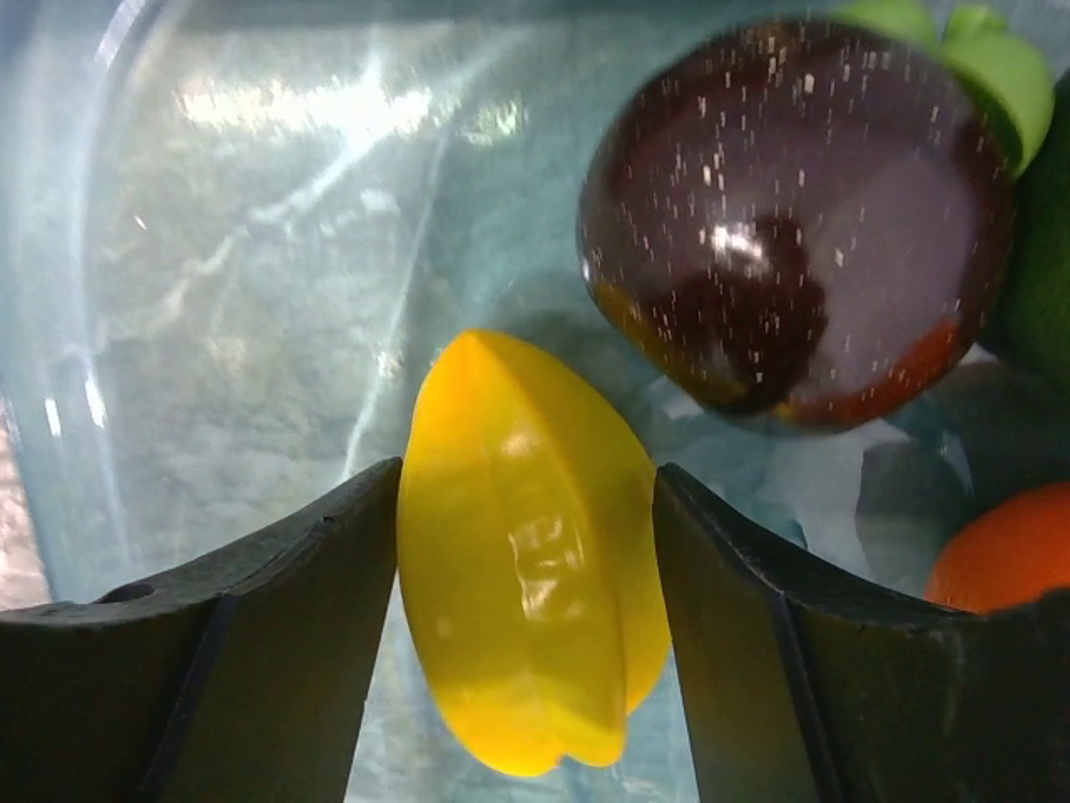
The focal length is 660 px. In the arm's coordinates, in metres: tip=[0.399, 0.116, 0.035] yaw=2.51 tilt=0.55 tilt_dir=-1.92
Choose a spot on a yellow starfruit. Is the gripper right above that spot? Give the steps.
Yellow starfruit: at (527, 619)
Spot straight below the gripper: (524, 479)
Gap right in the picture ≈ 0.008 m
Gap up in the picture ≈ -0.014 m
Picture right, in the arm's axes = (cos(yaw), sin(yaw)) = (cos(2.51), sin(2.51)) = (-0.807, 0.590)
Picture up, in the arm's axes = (-sin(yaw), cos(yaw)) = (-0.590, -0.807)
Move = gap right * picture right + gap up * picture up = 0.008 * (-0.807, 0.590) + (-0.014) * (-0.590, -0.807) = (0.002, 0.016) m
Target = tip + move = (0.399, 0.116) + (0.002, 0.016) = (0.401, 0.132) m
Length of the move = sqrt(0.002^2 + 0.016^2) = 0.016 m
Lined up (within 0.02 m)? 0.016 < 0.02, so yes
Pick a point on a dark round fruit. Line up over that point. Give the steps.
Dark round fruit: at (786, 218)
Spot straight below the gripper: (524, 479)
Gap right in the picture ≈ 0.045 m
Gap up in the picture ≈ 0.061 m
Picture right, in the arm's axes = (cos(yaw), sin(yaw)) = (cos(2.51), sin(2.51)) = (-0.807, 0.590)
Picture up, in the arm's axes = (-sin(yaw), cos(yaw)) = (-0.590, -0.807)
Move = gap right * picture right + gap up * picture up = 0.045 * (-0.807, 0.590) + 0.061 * (-0.590, -0.807) = (-0.072, -0.023) m
Target = tip + move = (0.399, 0.116) + (-0.072, -0.023) = (0.327, 0.093) m
Length of the move = sqrt((-0.072)^2 + (-0.023)^2) = 0.076 m
Lined up already (within 0.02 m)? 0.076 >= 0.02, so no
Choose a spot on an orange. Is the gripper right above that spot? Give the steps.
Orange: at (1005, 552)
Spot straight below the gripper: (524, 479)
Gap right in the picture ≈ 0.096 m
Gap up in the picture ≈ -0.002 m
Picture right, in the arm's axes = (cos(yaw), sin(yaw)) = (cos(2.51), sin(2.51)) = (-0.807, 0.590)
Picture up, in the arm's axes = (-sin(yaw), cos(yaw)) = (-0.590, -0.807)
Move = gap right * picture right + gap up * picture up = 0.096 * (-0.807, 0.590) + (-0.002) * (-0.590, -0.807) = (-0.076, 0.058) m
Target = tip + move = (0.399, 0.116) + (-0.076, 0.058) = (0.323, 0.174) m
Length of the move = sqrt((-0.076)^2 + 0.058^2) = 0.096 m
Lined up (within 0.02 m)? 0.096 >= 0.02, so no
